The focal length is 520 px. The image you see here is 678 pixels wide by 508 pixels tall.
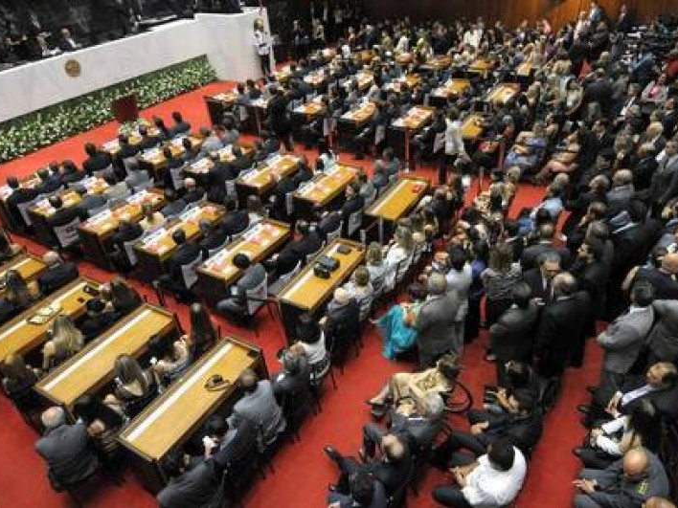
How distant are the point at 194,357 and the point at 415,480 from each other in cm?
284

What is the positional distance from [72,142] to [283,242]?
929 centimetres

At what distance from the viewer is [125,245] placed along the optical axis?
26.9 ft

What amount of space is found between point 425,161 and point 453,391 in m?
6.72

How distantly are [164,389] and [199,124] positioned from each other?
10.3m

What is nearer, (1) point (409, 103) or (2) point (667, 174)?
(2) point (667, 174)

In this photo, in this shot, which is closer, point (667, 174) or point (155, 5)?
point (667, 174)

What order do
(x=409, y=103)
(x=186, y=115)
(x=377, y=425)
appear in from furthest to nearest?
(x=186, y=115) > (x=409, y=103) > (x=377, y=425)

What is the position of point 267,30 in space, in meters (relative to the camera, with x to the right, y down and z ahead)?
(-2.32, -7.30, 17.14)

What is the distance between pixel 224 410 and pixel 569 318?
140 inches

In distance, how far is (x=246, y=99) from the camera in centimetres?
1317

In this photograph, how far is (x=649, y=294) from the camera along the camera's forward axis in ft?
15.8

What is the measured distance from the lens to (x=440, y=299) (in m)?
5.53

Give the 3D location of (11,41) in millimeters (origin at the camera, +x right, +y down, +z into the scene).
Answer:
(-8929, -5793, 14562)

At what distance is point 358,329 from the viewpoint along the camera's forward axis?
21.2 ft

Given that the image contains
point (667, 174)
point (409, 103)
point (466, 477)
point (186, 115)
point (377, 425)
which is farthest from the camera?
point (186, 115)

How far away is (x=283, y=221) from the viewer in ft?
30.7

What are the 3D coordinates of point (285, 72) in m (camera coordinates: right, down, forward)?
(-1.50, -5.17, 14.93)

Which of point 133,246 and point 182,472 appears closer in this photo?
point 182,472

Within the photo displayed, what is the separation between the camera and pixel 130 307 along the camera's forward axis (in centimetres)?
680

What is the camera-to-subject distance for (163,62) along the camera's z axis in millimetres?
16058

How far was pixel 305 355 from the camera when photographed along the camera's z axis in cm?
562

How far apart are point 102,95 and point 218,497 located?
13.5 m
